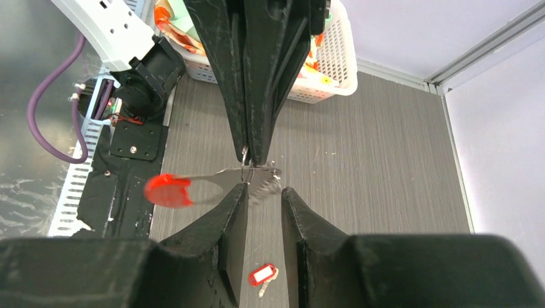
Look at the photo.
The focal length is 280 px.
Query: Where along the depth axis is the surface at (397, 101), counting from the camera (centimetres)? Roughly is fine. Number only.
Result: 72
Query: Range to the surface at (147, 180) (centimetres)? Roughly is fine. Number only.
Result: 45
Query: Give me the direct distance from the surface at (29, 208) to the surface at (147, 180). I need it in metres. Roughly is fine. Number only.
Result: 0.15
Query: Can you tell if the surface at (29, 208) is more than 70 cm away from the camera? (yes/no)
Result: No
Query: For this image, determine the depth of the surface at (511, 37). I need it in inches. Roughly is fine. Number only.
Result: 26
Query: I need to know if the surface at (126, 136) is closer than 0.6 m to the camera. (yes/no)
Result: Yes
